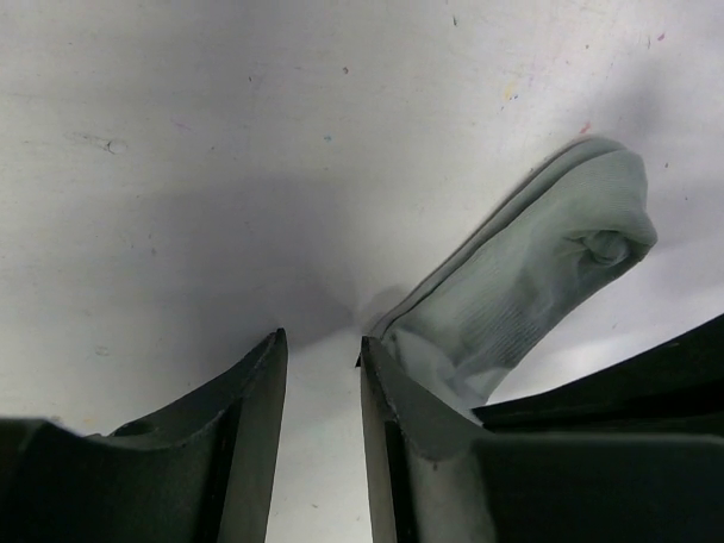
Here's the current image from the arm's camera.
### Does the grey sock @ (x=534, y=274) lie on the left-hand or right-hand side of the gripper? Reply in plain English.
That's right.

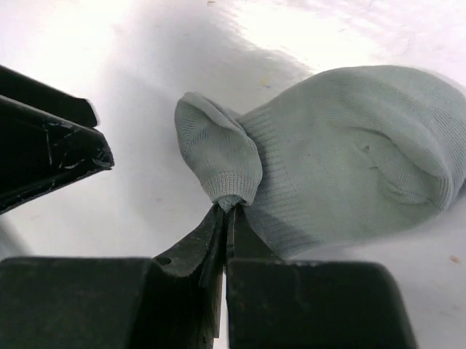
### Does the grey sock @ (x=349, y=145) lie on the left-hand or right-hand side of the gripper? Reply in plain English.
That's right.

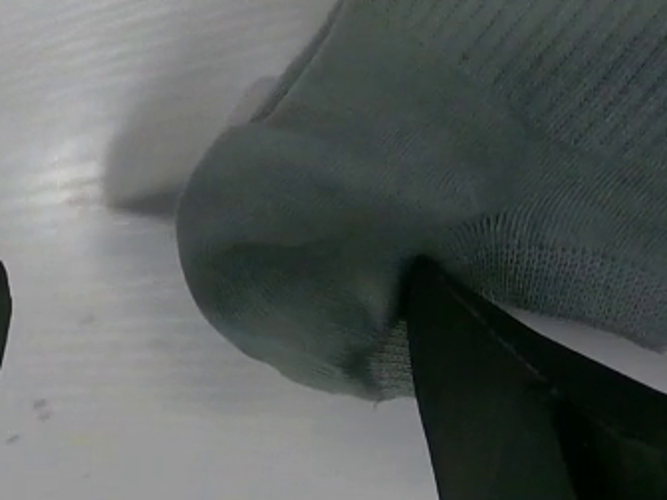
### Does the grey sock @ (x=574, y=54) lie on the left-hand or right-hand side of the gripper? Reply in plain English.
That's right.

